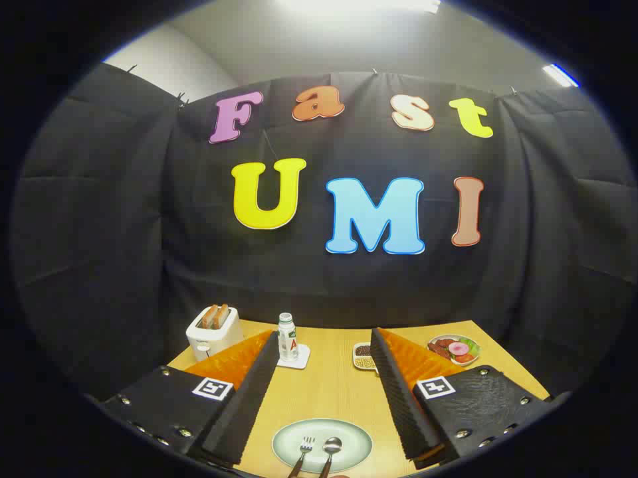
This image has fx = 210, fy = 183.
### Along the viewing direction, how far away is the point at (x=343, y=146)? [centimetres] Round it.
Estimated at 72 cm.

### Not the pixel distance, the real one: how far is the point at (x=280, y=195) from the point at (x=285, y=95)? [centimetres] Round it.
Close to 53 cm.

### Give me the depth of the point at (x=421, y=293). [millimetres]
Roughly 736 mm from the viewpoint.

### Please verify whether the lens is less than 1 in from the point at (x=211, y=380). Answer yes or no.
no

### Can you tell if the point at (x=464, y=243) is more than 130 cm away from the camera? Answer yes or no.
no

